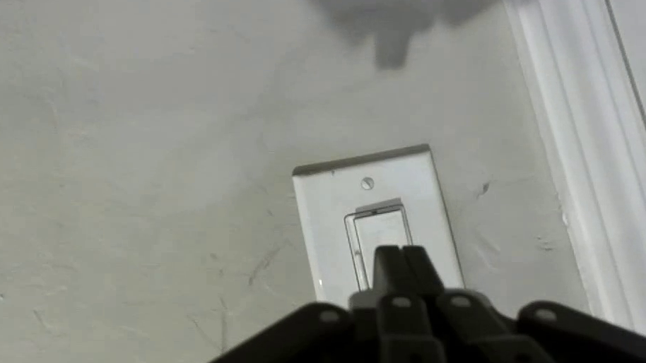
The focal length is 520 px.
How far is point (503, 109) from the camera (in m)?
0.304
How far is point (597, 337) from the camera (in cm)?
11.1
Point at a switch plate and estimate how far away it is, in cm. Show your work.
Position in the image: (382, 185)
Edge pixels: (305, 240), (446, 215)
Span in the image = √((446 - 305)² + (240 - 215)²) = 143 px
Real span ≈ 8.0 cm
Depth = focal length · real span / span in the image = 520 · 8.0 / 143 = 29.1 cm
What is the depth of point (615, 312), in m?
0.276
